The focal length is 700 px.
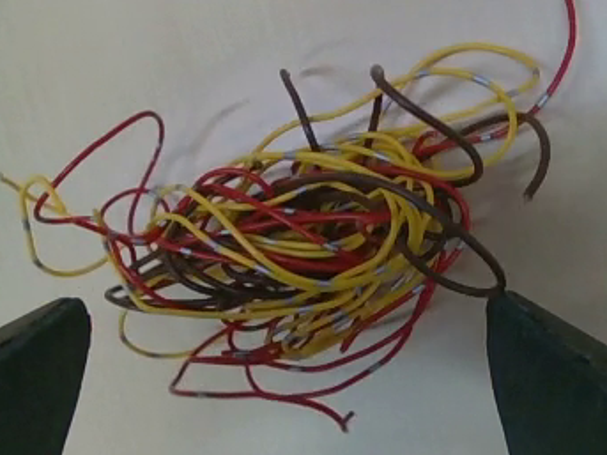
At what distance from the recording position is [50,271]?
0.24 meters

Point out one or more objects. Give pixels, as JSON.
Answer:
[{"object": "cables", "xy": [307, 232]}]

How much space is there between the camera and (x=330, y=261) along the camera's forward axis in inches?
6.35

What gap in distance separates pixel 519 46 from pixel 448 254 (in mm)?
54

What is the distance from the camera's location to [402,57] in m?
0.18

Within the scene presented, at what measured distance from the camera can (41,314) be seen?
0.425 feet

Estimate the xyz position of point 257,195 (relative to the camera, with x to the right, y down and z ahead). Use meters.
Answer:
(-0.011, -0.008, 0.172)

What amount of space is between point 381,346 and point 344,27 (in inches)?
3.40

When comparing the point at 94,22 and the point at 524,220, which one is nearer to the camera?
the point at 524,220

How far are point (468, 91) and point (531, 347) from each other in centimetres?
7.8

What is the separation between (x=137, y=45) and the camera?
212 mm

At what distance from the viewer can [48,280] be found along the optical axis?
0.24 m

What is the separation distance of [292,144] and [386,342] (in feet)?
0.20

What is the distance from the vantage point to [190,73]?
0.21m

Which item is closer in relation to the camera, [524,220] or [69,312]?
[69,312]

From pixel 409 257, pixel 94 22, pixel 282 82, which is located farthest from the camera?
pixel 94 22

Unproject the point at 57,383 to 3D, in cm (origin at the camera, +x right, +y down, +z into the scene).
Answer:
(-4.5, 2.9, 12.9)

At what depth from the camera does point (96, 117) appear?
0.22 metres
